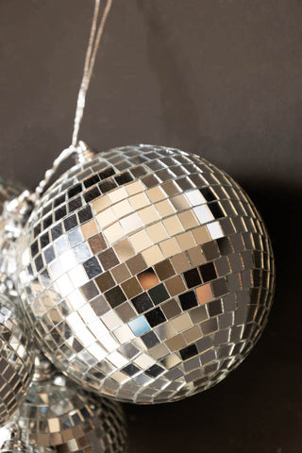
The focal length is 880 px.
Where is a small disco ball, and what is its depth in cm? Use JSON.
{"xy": [146, 274], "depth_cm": 27.4}
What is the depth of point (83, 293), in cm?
27.8
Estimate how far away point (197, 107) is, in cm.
37.1
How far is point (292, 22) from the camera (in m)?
0.349
